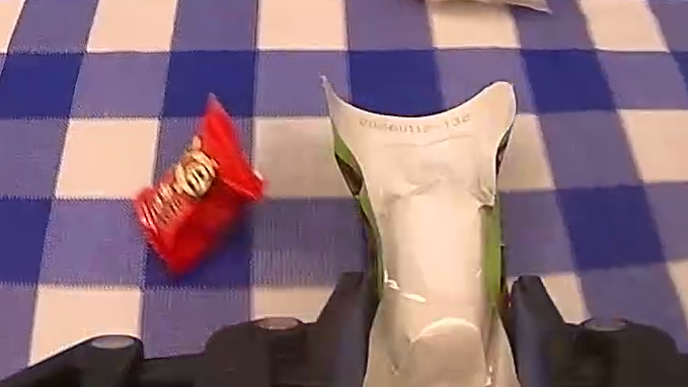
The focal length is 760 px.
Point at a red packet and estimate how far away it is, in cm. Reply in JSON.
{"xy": [209, 185], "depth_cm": 17.2}
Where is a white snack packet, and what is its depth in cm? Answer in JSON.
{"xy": [440, 374], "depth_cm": 13.7}
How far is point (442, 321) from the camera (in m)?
0.141
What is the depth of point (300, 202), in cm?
20.0
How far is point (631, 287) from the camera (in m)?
0.196
